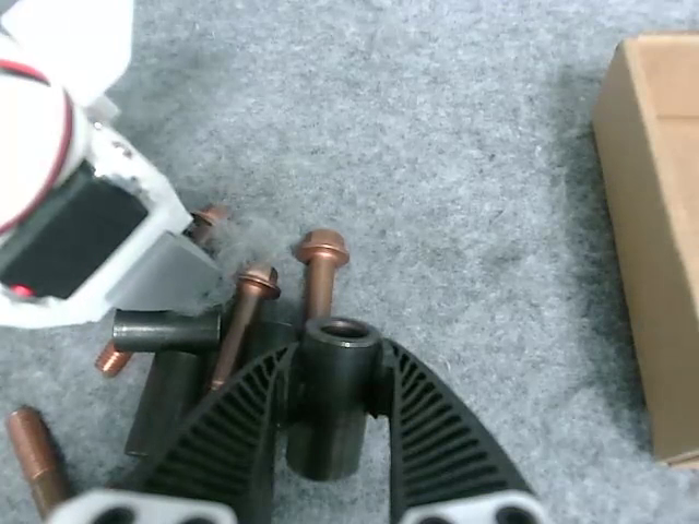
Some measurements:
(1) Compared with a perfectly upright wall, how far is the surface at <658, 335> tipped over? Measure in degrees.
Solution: roughly 2 degrees
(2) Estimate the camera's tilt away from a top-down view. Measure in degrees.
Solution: roughly 29 degrees
